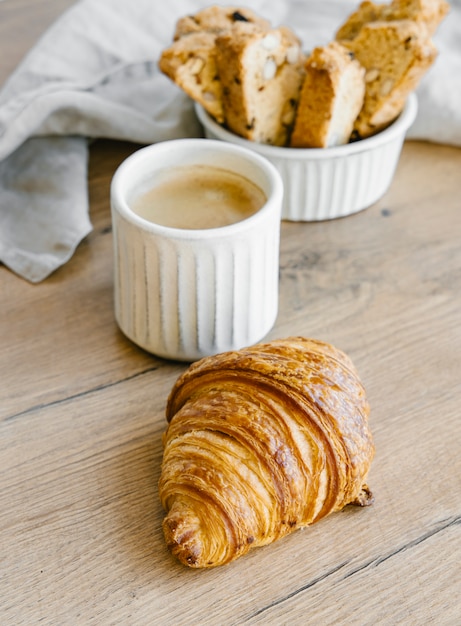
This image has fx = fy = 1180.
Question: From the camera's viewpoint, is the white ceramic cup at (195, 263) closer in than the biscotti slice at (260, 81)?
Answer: Yes

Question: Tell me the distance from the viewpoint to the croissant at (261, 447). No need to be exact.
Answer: About 0.48 metres

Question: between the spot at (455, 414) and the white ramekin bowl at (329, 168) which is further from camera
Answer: The white ramekin bowl at (329, 168)

